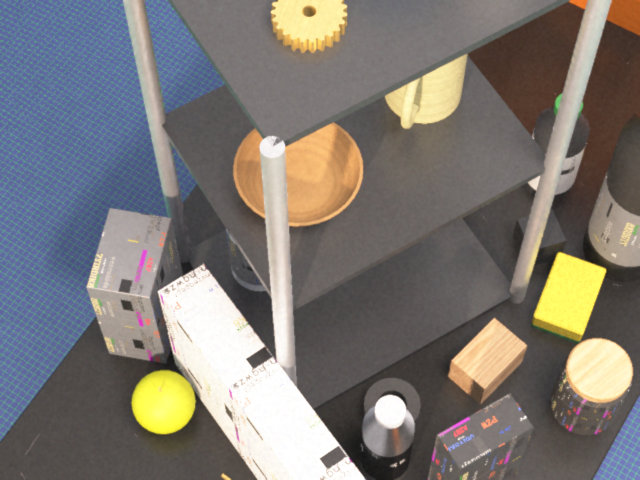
Input: What distance separates the jar at (x=591, y=386) from the camera? Answer in feet.
Output: 4.8ft, roughly.
Input: Need depth of the bowl at (x=309, y=174) from the camera. Answer in feet.
Output: Roughly 4.4ft from the viewpoint.
Input: Let me know the depth of point (x=589, y=356). Answer in feet.
Output: Close to 4.8ft.
Input: Where along the depth axis is point (x=127, y=286), counting from the camera? Answer in feet.
Output: I'd estimate 4.7ft.
Input: Which is further into the scene, point (x=612, y=463) or point (x=375, y=318)?
Output: Point (x=612, y=463), I'd say.
